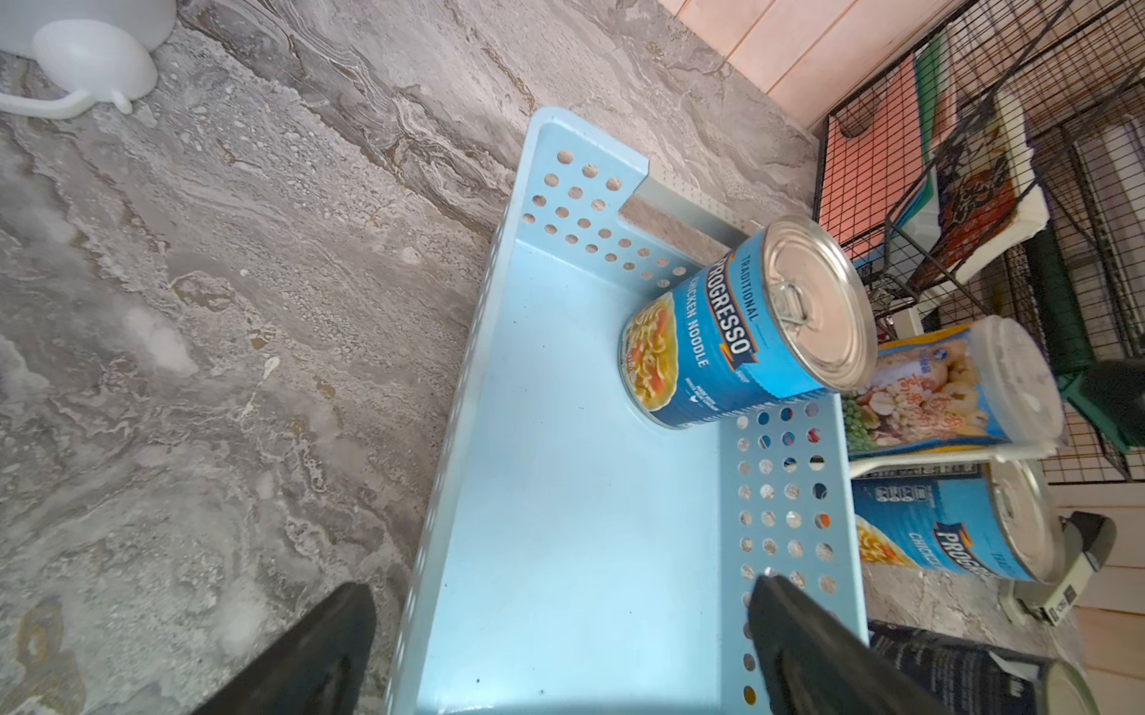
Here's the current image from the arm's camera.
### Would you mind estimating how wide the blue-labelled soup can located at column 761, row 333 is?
7.3 cm.

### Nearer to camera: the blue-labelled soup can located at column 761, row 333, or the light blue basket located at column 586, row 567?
The blue-labelled soup can.

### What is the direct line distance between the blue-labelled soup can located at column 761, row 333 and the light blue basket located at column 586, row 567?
14.4 cm.

